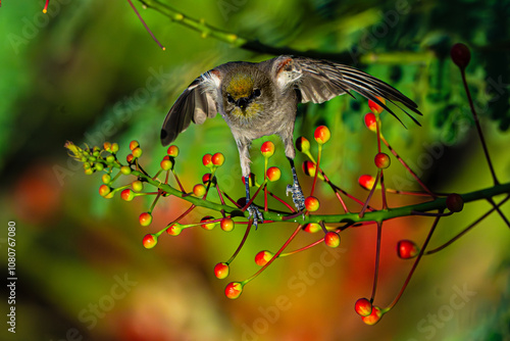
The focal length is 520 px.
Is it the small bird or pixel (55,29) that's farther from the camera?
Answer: pixel (55,29)
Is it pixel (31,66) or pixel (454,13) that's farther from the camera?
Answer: pixel (31,66)
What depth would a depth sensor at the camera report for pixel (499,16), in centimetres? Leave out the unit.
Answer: 18
